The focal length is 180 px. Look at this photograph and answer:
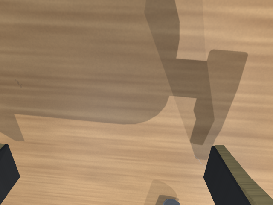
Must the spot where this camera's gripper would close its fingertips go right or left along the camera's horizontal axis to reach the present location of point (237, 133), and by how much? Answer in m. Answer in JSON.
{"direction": "right", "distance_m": 0.065}

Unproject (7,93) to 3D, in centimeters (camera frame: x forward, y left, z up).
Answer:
(9.0, 6.6, 0.5)

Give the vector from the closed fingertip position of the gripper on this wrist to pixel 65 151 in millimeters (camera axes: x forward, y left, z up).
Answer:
(20, 32, -1)

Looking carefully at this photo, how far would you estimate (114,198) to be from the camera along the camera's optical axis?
0.447ft

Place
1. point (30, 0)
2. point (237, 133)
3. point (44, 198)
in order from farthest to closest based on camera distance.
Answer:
1. point (44, 198)
2. point (237, 133)
3. point (30, 0)

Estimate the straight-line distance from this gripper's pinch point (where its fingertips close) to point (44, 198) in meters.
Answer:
0.096

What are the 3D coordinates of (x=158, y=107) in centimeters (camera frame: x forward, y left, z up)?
(8.7, -1.1, -0.2)

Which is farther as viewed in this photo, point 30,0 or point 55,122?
point 55,122

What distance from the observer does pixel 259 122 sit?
0.286ft

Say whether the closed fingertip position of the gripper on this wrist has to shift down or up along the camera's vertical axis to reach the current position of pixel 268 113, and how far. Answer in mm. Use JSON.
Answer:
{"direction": "up", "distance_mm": 26}

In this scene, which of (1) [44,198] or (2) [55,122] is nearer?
(2) [55,122]

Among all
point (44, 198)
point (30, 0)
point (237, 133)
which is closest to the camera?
point (30, 0)

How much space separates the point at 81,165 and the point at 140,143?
1.83 inches

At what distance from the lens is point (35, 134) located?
105mm

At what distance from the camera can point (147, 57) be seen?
0.074m

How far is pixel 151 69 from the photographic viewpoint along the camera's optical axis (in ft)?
0.252

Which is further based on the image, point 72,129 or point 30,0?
point 72,129

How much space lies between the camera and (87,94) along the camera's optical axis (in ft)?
0.285

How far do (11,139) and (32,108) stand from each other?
33 mm

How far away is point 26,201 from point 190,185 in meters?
0.137

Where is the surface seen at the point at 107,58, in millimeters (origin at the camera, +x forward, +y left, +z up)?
(76, 12, 19)

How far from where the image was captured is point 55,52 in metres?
0.076

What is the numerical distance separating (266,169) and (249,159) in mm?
15

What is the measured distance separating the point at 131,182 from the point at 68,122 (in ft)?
0.204

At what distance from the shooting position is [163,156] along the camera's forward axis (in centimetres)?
10.6

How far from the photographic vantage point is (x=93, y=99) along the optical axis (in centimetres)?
8.8

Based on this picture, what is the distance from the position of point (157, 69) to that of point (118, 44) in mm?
19
